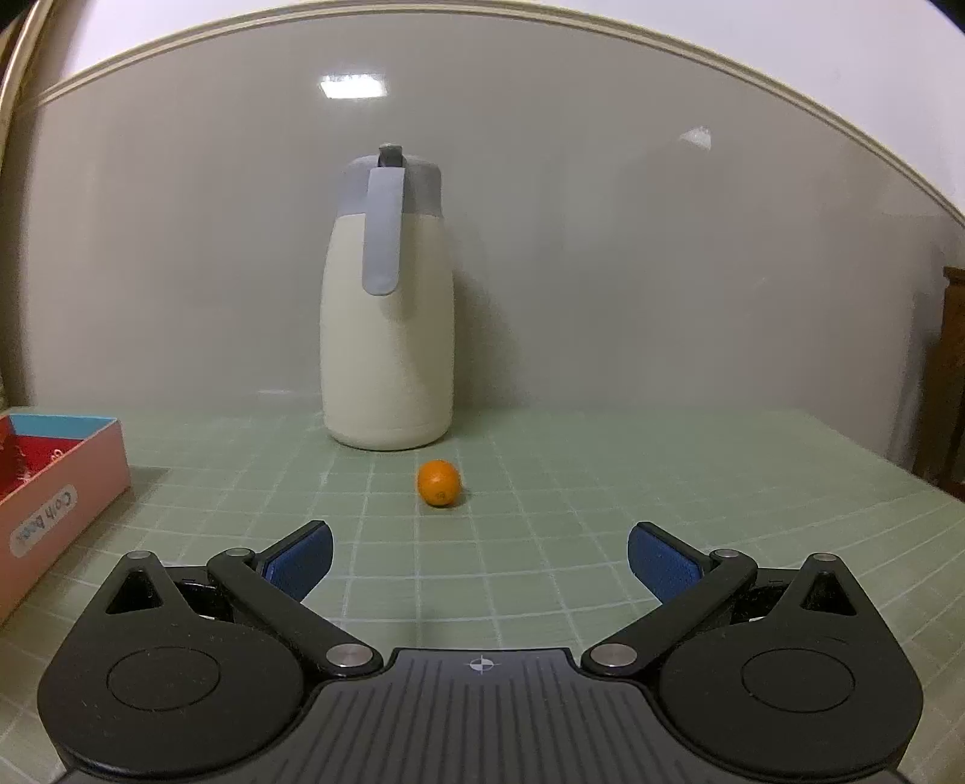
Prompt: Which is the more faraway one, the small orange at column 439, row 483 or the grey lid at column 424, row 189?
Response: grey lid

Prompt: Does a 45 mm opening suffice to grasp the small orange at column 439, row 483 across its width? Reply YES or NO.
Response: YES.

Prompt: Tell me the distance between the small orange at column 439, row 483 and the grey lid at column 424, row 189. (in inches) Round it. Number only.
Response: 10

